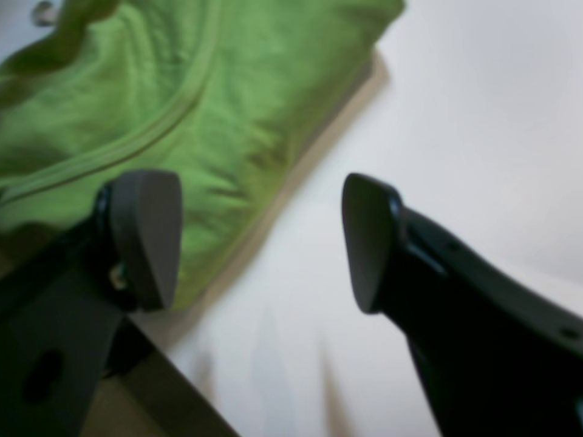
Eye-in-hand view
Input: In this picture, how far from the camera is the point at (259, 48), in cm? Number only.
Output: 16.2
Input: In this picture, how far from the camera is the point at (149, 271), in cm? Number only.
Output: 8.1
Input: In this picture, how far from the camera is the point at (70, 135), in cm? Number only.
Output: 15.1
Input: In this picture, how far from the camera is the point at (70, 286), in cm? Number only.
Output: 6.6
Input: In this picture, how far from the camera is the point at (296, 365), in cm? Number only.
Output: 19.4
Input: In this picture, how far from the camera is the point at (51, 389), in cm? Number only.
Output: 6.1
